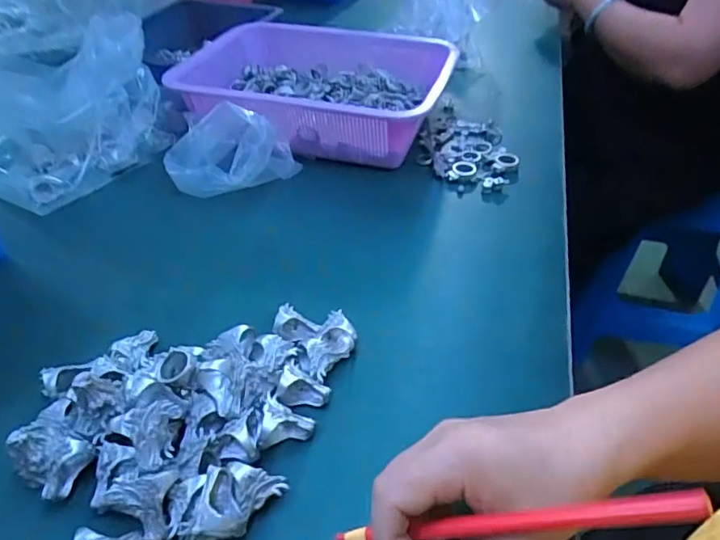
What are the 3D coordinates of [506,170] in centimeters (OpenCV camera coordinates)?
(15.4, -10.5, 57.2)

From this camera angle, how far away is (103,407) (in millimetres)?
333

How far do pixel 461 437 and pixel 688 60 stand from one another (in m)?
0.671

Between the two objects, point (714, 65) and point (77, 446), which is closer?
point (77, 446)

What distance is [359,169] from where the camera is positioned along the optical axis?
60.7 centimetres

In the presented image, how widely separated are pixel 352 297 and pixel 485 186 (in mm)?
185

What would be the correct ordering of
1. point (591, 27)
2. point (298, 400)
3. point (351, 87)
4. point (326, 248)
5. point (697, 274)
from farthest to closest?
point (697, 274)
point (591, 27)
point (351, 87)
point (326, 248)
point (298, 400)

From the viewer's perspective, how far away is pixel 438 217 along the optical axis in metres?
0.561

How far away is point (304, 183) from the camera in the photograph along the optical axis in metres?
0.588

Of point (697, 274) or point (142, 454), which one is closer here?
point (142, 454)

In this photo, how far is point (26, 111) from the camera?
58.0 centimetres

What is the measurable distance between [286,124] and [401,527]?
44.6cm

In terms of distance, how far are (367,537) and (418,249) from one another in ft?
1.134

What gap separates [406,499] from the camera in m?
0.245

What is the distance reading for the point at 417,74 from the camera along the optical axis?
26.86 inches

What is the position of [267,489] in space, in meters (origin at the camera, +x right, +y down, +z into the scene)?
(-0.053, 0.126, 0.311)

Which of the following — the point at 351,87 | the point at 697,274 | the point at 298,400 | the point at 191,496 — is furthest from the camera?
the point at 697,274

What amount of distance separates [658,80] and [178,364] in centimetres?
68.2

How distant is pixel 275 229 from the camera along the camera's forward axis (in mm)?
587

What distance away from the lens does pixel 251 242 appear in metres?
0.595

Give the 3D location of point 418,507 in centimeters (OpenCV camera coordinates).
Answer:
(2.6, 10.8, 24.6)

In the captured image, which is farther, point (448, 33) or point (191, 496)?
point (448, 33)

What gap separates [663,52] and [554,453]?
0.655 meters
